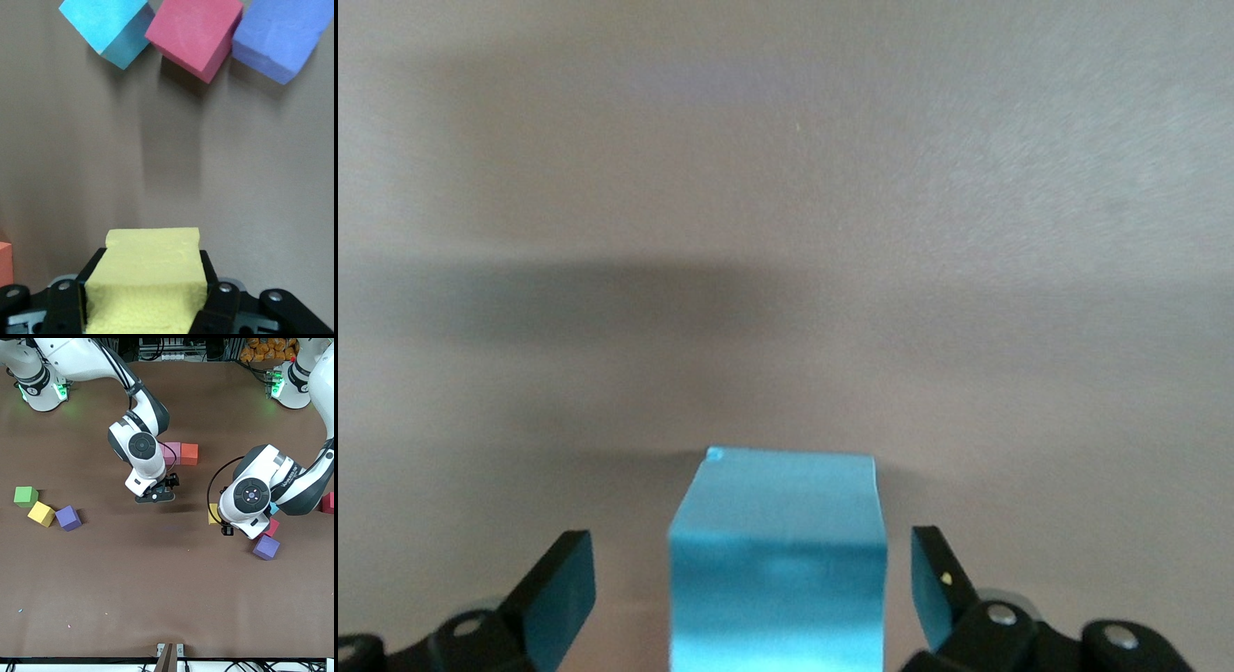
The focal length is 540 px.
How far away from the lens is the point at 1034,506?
0.197 metres

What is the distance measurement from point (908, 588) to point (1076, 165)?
16.4cm

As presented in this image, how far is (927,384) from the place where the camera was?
0.629 feet

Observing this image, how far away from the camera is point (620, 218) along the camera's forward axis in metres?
0.189

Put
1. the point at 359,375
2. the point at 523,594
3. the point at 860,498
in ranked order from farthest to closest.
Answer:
1. the point at 359,375
2. the point at 860,498
3. the point at 523,594

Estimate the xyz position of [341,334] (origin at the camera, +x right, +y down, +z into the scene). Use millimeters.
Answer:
(-173, -2, 207)

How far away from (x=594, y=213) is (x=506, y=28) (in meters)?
0.066

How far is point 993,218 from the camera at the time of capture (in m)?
0.179

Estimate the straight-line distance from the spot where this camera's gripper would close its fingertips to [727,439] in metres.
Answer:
0.045

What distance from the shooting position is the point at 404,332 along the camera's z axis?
205 millimetres

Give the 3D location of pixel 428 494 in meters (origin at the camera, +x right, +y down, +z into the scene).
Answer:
(-0.146, 0.064, 0.218)

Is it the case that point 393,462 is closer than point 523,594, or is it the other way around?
point 523,594

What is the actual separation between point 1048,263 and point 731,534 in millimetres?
133

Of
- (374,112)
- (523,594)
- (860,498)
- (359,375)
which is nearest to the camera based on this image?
(523,594)

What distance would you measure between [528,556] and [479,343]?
89 millimetres

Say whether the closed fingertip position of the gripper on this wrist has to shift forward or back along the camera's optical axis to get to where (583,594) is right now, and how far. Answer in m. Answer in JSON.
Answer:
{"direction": "back", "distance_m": 0.023}

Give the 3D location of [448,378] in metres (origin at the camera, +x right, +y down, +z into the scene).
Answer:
(-0.131, 0.016, 0.207)

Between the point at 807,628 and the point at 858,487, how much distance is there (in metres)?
0.046

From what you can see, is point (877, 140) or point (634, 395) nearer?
point (877, 140)

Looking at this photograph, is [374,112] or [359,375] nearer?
[374,112]

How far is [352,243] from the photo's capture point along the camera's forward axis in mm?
199

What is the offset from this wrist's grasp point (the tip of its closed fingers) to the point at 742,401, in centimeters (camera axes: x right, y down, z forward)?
(-0.6, -3.6, 3.4)

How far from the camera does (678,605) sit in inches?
5.75

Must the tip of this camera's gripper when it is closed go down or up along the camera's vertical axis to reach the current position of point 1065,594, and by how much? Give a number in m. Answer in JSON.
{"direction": "down", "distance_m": 0.037}

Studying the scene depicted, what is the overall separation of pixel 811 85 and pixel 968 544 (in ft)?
0.565

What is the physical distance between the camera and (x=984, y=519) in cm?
20.0

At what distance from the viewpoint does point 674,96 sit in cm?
18.0
